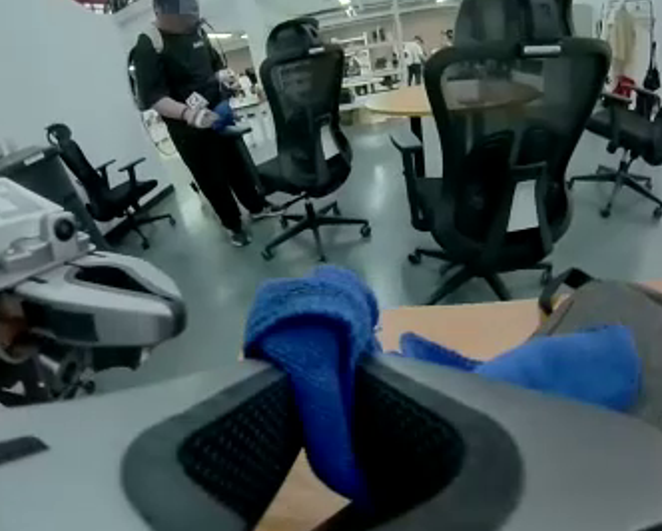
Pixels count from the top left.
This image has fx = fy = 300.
**Question:** Could you check which is nearer to the camera, the cloth near 318,372 or the spot at pixel 76,256?
**Answer:** the cloth near 318,372

**Question:** What's the range from the camera to the spot at pixel 272,308? In inches, please. No need to be exact.
**Answer:** 4 inches

**Question:** which one is more distant the spot at pixel 593,146 or the spot at pixel 278,188
**Answer:** the spot at pixel 593,146

**Question:** Looking at this photo, what's the depth of the spot at pixel 62,132? In inches, please. No need to be exact.
**Answer:** 65 inches

**Question:** Camera distance of the spot at pixel 557,272? In inches, please. No need to be exact.
**Answer:** 50 inches

**Question:** What depth does the camera see the spot at pixel 320,314 at? In inches, please. No need to be exact.
**Answer:** 4 inches

**Question:** How much distance lies between the cloth near 318,372 and the spot at pixel 76,256, point to point? In inches, please. No need to be exact.
**Answer:** 8 inches

